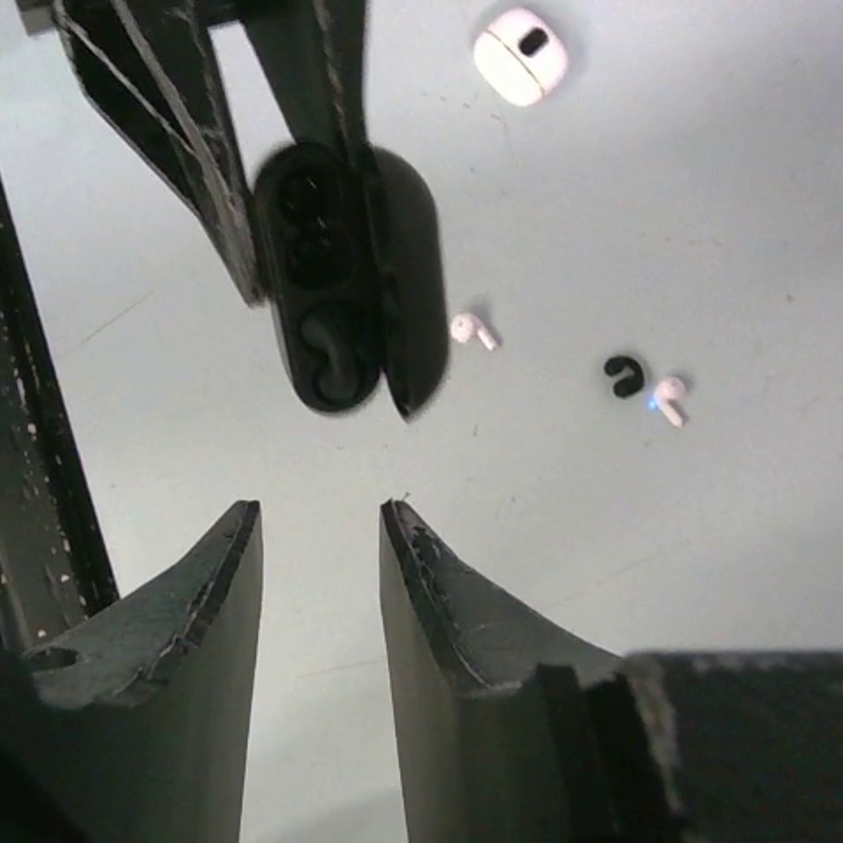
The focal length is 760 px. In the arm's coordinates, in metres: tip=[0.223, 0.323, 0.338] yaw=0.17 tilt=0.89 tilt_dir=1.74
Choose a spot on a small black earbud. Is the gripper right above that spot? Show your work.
Small black earbud: at (620, 364)
Where the gripper would land: (321, 454)
Gap right in the picture: about 0.184 m
Gap up in the picture: about 0.056 m
Picture right, in the arm's axes = (cos(yaw), sin(yaw)) = (cos(0.17), sin(0.17)) = (0.986, 0.169)
Picture up, in the arm's axes = (-sin(yaw), cos(yaw)) = (-0.169, 0.986)
Move = gap right * picture right + gap up * picture up = 0.184 * (0.986, 0.169) + 0.056 * (-0.169, 0.986) = (0.172, 0.086) m
New position = tip + move = (0.223, 0.323) + (0.172, 0.086) = (0.395, 0.409) m
Length of the move = sqrt(0.172^2 + 0.086^2) = 0.192 m
Lined up (within 0.02 m)? 0.192 >= 0.02, so no
